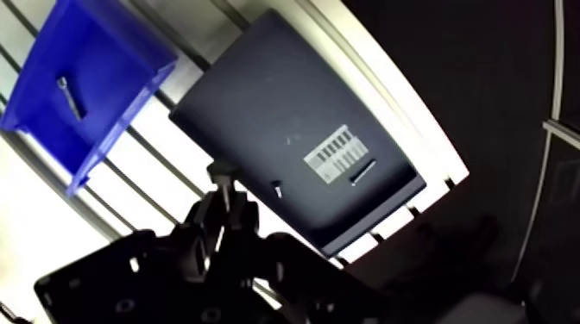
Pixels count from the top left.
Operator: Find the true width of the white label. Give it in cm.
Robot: 5.0
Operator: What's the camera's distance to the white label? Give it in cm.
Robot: 30.2
